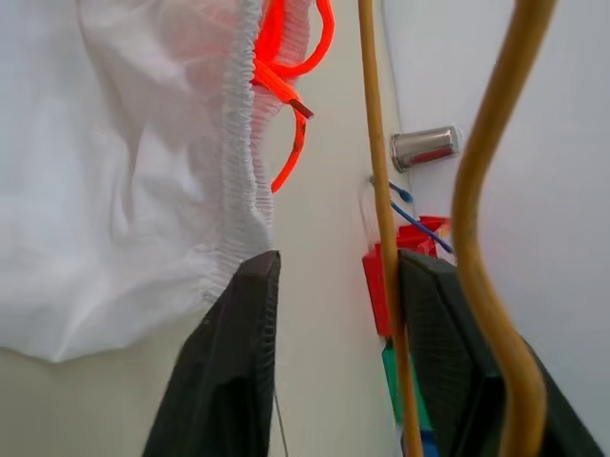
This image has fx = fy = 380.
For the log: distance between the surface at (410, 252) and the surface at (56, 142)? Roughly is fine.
about 13 cm
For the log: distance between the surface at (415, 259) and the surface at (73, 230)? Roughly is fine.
about 12 cm
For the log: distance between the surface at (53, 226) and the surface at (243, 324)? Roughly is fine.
about 10 cm
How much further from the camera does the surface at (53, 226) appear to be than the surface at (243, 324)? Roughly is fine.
about 7 cm
